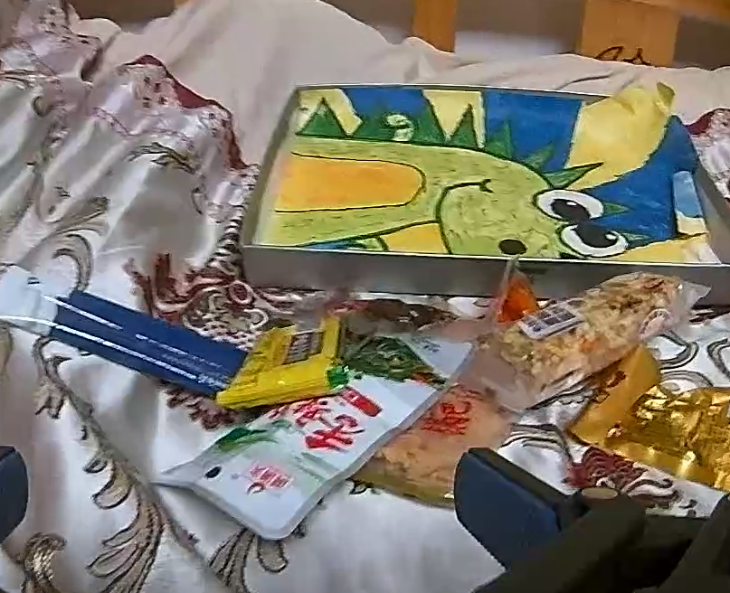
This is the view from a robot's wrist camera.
[request] How far into the scene is the yellow pack at pixel (280, 372), counting from the camera?
A. 21.6 inches
B. 12.1 inches
[reply] B
[request] The blue pack at pixel (136, 342) is less than 17 inches from camera, true?
A. No
B. Yes
[reply] B
[request] What is the distance between the camera and the gold foil pack at pixel (691, 434)?
A. 12.1 inches
B. 6.1 inches
C. 48.3 inches
D. 24.2 inches
[reply] A
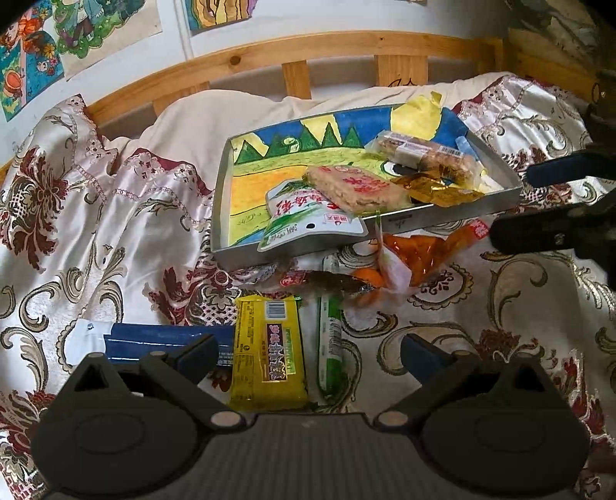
[request] How far into the scene is the shallow grey metal tray at pixel (246, 255), counting from the camera?
A. 10.8 inches
B. 19.6 inches
C. 35.3 inches
D. 63.8 inches
[reply] A
[request] The flat yellow foil snack packet at pixel (268, 354) is less than 6 inches from camera, true?
A. Yes
B. No
[reply] B
[request] What is the distance between the camera and the spot at pixel (512, 267)?
A. 4.8 inches
B. 1.7 inches
C. 7.9 inches
D. 2.9 inches
[reply] C
